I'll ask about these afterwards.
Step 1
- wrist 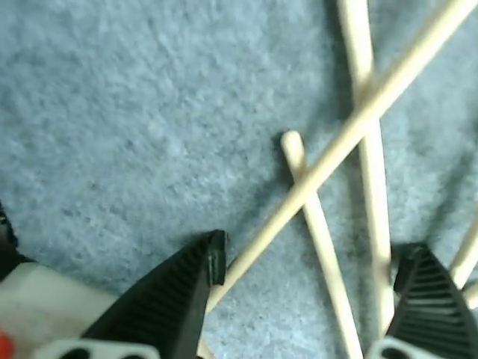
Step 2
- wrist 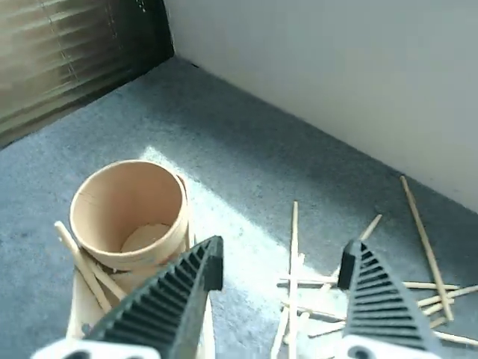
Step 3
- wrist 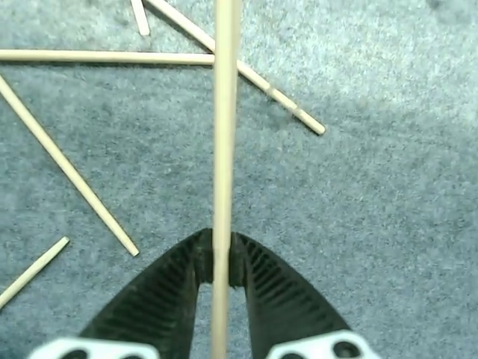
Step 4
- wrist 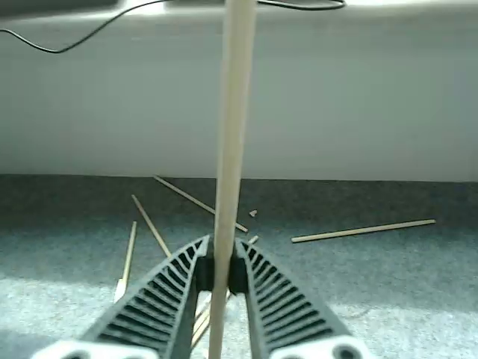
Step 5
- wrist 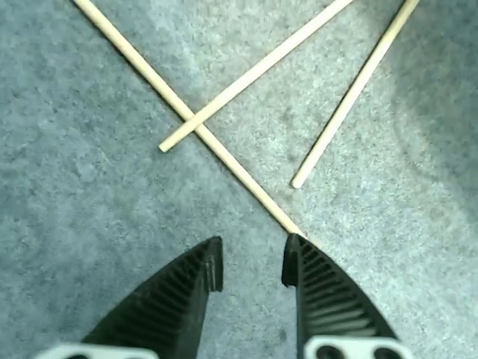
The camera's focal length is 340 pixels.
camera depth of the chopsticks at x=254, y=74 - 18.1 cm.
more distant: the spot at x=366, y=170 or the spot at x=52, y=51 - The spot at x=366, y=170.
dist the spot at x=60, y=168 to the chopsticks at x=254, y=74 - 11.2 cm.
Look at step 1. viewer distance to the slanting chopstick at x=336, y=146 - 8.6 cm.
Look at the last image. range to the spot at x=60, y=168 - 17.5 cm.
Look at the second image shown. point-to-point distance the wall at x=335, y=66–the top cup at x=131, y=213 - 30.9 cm.
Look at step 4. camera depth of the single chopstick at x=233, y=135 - 9.0 cm.
